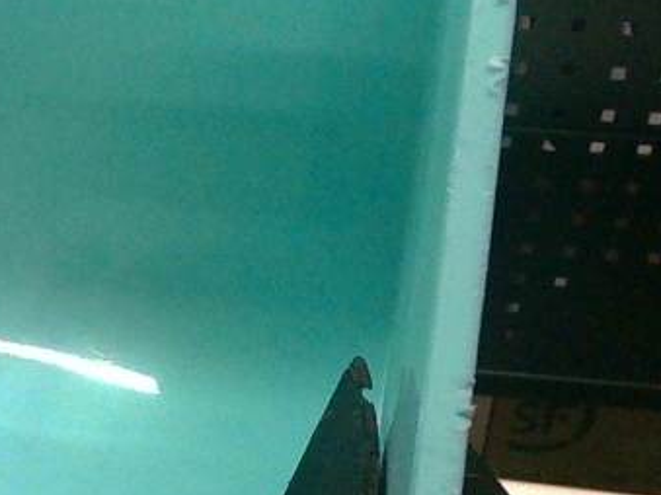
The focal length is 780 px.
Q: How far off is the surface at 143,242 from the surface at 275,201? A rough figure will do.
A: 32 mm
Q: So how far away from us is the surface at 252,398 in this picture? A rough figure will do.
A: 172 mm
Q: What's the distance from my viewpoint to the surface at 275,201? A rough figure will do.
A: 175 mm
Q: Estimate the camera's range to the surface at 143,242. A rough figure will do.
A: 178 mm
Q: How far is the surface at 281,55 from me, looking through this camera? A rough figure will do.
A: 175 mm
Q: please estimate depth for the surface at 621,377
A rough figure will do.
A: 777 mm
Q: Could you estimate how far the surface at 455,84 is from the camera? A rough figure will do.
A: 69 mm
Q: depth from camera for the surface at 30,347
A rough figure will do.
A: 180 mm
